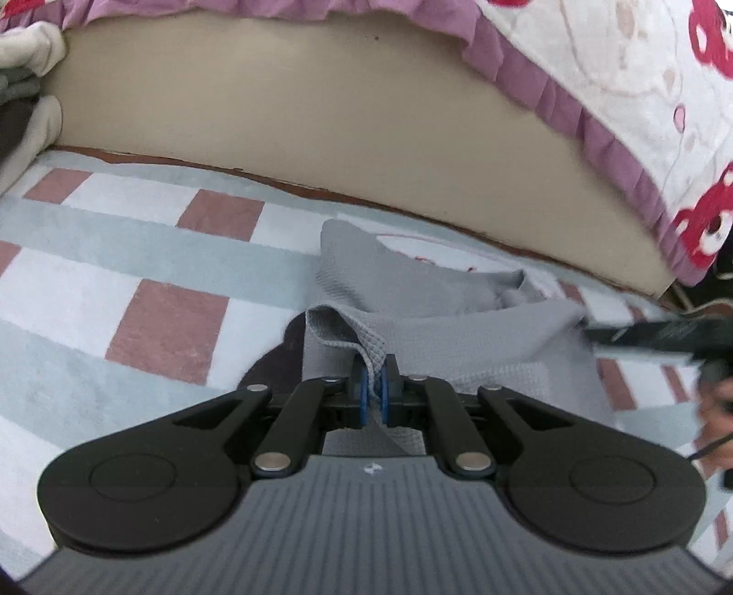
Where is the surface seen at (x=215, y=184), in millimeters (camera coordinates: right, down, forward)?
(-163, -108, 323)

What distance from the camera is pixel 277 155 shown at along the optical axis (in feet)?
1.088

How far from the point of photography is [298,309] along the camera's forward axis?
0.248 m

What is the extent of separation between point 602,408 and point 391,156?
327mm

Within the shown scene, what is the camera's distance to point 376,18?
0.793 ft

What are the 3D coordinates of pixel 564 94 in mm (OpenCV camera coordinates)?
(206, -206, 280)

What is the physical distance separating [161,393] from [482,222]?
0.381 metres

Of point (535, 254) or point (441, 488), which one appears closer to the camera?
point (441, 488)

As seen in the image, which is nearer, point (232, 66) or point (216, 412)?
point (216, 412)

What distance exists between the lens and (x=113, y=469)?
4.7 cm

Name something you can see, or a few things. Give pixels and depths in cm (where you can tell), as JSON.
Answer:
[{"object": "grey garment", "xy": [458, 339]}, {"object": "checked rug", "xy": [138, 293], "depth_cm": 20.5}]

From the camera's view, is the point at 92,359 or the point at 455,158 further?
the point at 455,158

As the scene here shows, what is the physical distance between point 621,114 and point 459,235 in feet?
0.860

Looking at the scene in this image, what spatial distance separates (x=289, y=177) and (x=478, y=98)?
217mm

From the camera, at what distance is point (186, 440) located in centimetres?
6.2

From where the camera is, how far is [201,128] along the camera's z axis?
11.80 inches

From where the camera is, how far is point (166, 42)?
227mm

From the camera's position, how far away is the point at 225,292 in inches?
9.28
